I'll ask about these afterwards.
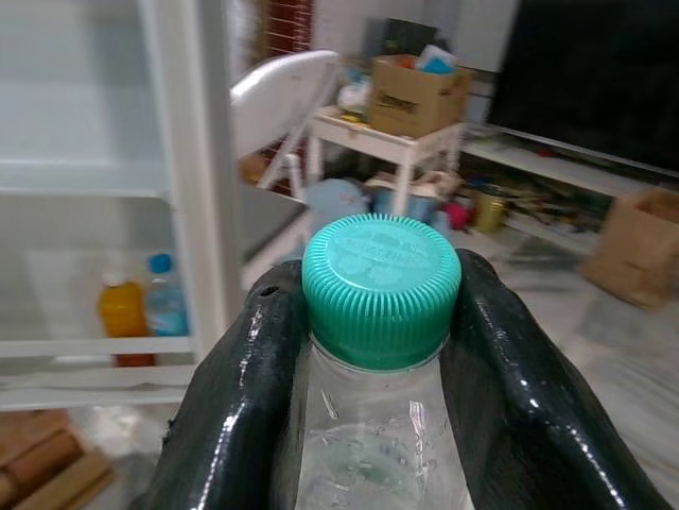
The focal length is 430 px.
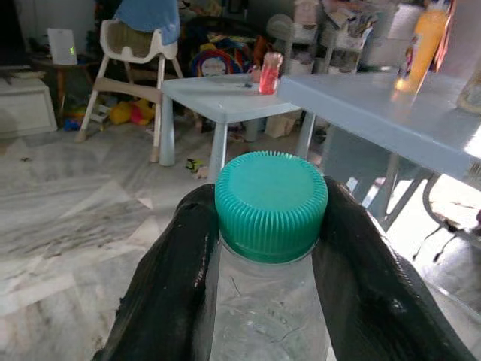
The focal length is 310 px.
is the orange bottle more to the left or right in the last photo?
right

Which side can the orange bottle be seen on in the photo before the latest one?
left

